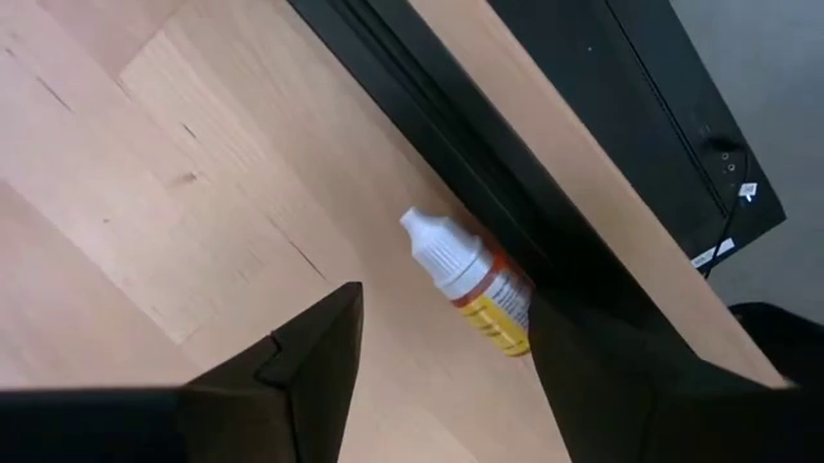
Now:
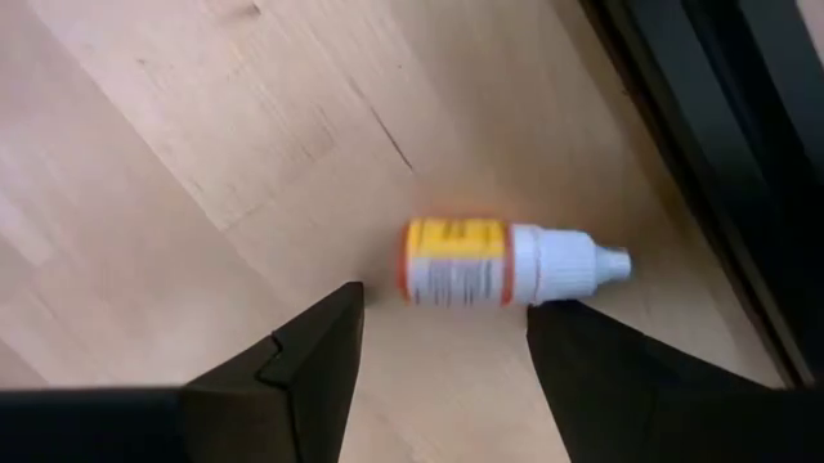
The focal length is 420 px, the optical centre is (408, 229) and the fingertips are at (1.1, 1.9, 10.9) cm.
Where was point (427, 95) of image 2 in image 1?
[328, 225]
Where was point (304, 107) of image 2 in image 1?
[237, 242]
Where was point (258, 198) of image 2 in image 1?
[206, 315]
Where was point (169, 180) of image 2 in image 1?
[131, 308]
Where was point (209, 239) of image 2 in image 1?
[168, 354]
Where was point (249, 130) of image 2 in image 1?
[194, 263]
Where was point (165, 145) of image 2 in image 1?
[127, 281]
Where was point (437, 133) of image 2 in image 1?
[338, 251]
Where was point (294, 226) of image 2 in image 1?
[237, 333]
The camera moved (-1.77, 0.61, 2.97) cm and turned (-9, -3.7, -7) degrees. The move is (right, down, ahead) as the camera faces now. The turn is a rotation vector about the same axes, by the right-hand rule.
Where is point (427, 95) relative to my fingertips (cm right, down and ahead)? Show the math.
Match in image 1: (328, 225)
Lens distortion: small
Without the rotation = (328, 225) rotated by (9, 3.7, 7) degrees = (360, 151)
Shift in x = 360 − 427 = -67 px
Pixels from centre = 360 − 408 = -48 px
Depth = (focal length × move right − pixels from centre × move ahead) ÷ shift = (420 × (-1.77) − (-48) × 2.97) ÷ (-67) = (-743.4 − (-142.56)) ÷ (-67) = -600.84 ÷ (-67) = 9.0 cm
Right of the camera = (x − centre x) × depth ÷ focal length = (427 − 408) × 9.0 ÷ 420 = 0.4 cm
Down from the camera = (y − centre y) × depth ÷ focal length = (95 − 229) × 9.0 ÷ 420 = -2.9 cm
Offset = (right, down, depth) − fingertips = (0.4, -2.9, 9.0) − (1.1, 1.9, 10.9) = (-0.7, -4.8, -1.9) cm
Between the fingers? no
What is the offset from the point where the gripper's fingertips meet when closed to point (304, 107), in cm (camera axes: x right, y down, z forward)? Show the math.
Match in image 1: (237, 242)
Lens distortion: small
Without the rotation = (237, 242) rotated by (9, 3.7, 7) degrees = (270, 157)
Shift in y = 157 − 107 = 50 px
Pixels from centre = 157 − 229 = -72 px
Depth = (focal length × move down − pixels from centre × move ahead) ÷ shift = (420 × 0.61 − (-72) × 2.97) ÷ 50 = (256.2 − (-213.84)) ÷ 50 = 470.04 ÷ 50 = 9.4 cm
Right of the camera = (x − centre x) × depth ÷ focal length = (304 − 408) × 9.4 ÷ 420 = -2.3 cm
Down from the camera = (y − centre y) × depth ÷ focal length = (107 − 229) × 9.4 ÷ 420 = -2.7 cm
Offset = (right, down, depth) − fingertips = (-2.3, -2.7, 9.4) − (1.1, 1.9, 10.9) = (-3.4, -4.6, -1.5) cm
Between the fingers? no
